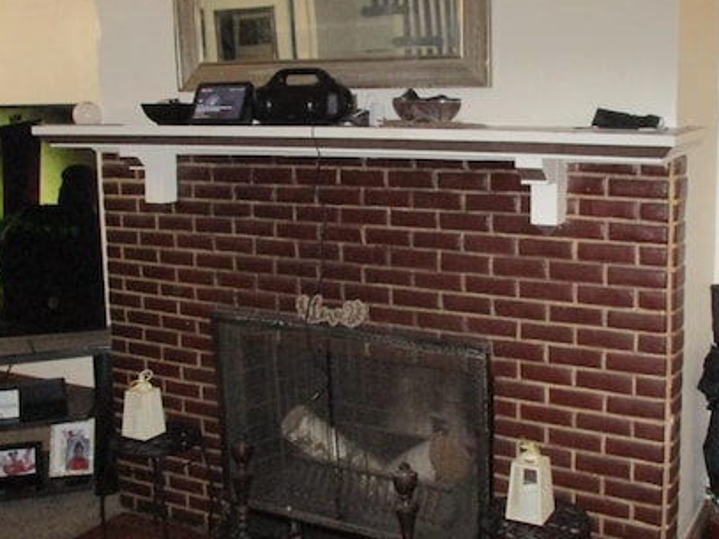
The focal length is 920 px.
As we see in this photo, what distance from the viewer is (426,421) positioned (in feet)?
8.31

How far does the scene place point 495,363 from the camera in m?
2.39

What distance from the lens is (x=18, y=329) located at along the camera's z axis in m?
3.31

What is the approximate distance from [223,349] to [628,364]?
1.25 meters

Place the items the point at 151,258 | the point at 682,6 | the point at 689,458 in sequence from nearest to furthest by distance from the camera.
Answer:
the point at 682,6
the point at 689,458
the point at 151,258

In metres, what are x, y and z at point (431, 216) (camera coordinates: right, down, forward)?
(0.19, -0.14, 2.42)

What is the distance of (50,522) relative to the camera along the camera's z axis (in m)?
3.17

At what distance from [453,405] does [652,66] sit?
102 centimetres

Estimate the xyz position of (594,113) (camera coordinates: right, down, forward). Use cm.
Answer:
(56, -37, 214)

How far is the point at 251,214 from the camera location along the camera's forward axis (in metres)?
2.74

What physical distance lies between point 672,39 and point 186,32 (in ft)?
4.63

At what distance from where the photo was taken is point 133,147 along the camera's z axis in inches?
108

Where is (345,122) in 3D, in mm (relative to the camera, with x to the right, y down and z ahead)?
(-36, -377, 2353)

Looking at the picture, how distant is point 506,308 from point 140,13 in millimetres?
1438

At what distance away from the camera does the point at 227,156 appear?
9.03ft

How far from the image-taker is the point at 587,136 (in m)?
1.93

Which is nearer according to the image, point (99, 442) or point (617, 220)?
point (617, 220)

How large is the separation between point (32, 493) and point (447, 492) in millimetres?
1599

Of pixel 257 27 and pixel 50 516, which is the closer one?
pixel 257 27

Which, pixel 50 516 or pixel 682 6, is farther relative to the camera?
pixel 50 516

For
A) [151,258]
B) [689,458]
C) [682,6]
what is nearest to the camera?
[682,6]

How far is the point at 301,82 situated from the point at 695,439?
4.85ft

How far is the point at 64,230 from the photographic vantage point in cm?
327
